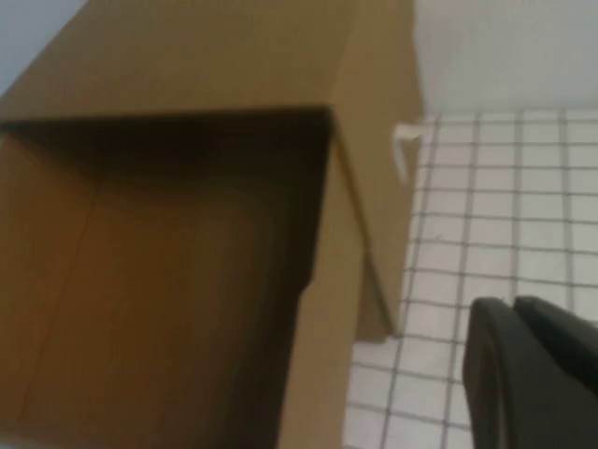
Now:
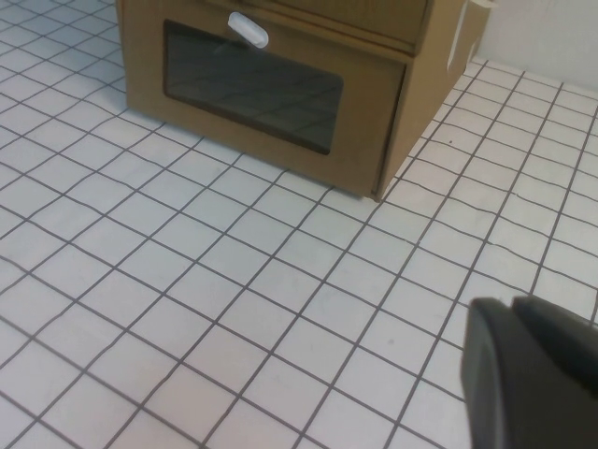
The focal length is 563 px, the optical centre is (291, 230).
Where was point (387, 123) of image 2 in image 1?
[375, 293]
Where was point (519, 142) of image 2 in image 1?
[501, 207]
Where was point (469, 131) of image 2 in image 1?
[451, 214]
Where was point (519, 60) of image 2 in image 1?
[468, 104]
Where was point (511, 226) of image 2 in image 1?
hidden
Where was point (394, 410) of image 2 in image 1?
out of view
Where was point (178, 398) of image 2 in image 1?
out of view
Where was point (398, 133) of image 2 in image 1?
[389, 294]
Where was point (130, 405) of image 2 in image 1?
out of view
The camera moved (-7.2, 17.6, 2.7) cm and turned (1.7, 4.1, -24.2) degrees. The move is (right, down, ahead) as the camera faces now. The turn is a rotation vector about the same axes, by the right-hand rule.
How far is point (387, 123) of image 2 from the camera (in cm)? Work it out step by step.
In image 1: (375, 293)
Lens distortion: small
Corrected for the turn = (375, 293) rotated by (-1.7, -4.1, 24.2) degrees = (299, 330)
Disparity in y = 330 - 123 = 207 px
Pixels from centre = 330 - 230 = 100 px
Depth = (focal length * move down - pixels from centre * move ahead) / disparity = (563 * 17.6 - 100 * 2.7) / 207 = (9908.8 - 270) / 207 = 9638.8 / 207 = 46.6 cm
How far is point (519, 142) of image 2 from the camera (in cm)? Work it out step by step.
In image 1: (501, 207)
Lens distortion: small
Corrected for the turn = (501, 207) rotated by (-1.7, -4.1, 24.2) degrees = (445, 301)
Disparity in y = 301 - 142 = 159 px
Pixels from centre = 301 - 230 = 71 px
Depth = (focal length * move down - pixels from centre * move ahead) / disparity = (563 * 17.6 - 71 * 2.7) / 159 = (9908.8 - 191.7) / 159 = 9717.1 / 159 = 61.1 cm
